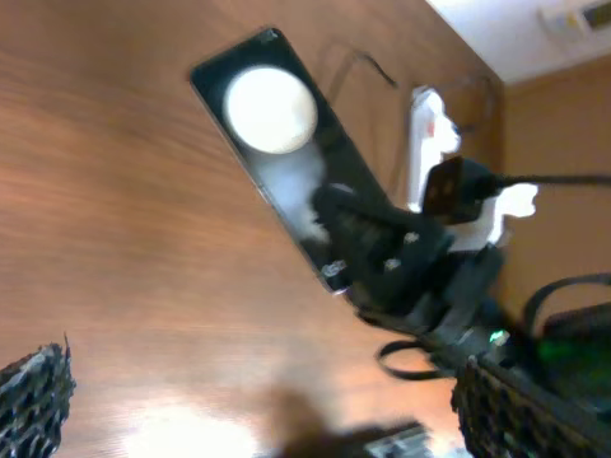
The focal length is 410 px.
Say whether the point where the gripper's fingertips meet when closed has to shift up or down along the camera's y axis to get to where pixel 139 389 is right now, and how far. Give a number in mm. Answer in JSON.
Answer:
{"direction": "down", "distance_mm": 108}

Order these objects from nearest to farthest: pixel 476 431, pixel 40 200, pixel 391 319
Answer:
pixel 476 431, pixel 391 319, pixel 40 200

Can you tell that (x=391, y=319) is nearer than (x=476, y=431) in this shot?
No

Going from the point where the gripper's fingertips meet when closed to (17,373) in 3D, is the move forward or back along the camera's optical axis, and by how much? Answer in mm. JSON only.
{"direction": "back", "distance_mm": 20}

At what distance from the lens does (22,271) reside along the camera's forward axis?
0.288 meters

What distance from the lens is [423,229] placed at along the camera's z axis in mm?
253

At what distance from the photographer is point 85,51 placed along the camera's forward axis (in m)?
0.326

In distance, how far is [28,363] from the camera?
3.09 inches

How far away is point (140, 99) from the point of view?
0.360 m

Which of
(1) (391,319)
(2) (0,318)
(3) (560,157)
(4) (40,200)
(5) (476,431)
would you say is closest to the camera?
(5) (476,431)

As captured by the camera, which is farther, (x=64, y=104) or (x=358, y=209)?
(x=64, y=104)

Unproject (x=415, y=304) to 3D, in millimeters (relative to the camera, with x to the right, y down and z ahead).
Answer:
(61, 42, 237)

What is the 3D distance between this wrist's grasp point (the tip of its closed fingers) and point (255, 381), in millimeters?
379

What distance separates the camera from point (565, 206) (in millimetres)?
911

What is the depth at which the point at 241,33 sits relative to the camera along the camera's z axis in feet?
1.470

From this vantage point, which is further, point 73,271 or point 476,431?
point 73,271

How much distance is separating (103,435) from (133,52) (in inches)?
13.01

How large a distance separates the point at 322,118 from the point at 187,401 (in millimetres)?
292

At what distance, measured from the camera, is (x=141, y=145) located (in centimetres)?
36.0

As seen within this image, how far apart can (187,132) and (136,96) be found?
0.189ft

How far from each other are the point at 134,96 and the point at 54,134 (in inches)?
3.12

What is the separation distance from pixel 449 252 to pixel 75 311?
0.281 metres

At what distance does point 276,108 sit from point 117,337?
9.24 inches

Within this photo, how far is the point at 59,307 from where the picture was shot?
0.305 m

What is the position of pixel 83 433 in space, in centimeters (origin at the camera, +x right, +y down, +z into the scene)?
(-17.8, 16.4, 31.5)

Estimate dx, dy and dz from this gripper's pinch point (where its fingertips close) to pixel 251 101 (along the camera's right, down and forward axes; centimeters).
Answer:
(-2.4, -11.1, 15.2)

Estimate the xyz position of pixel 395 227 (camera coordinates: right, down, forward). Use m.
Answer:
(0.053, -0.001, 0.254)
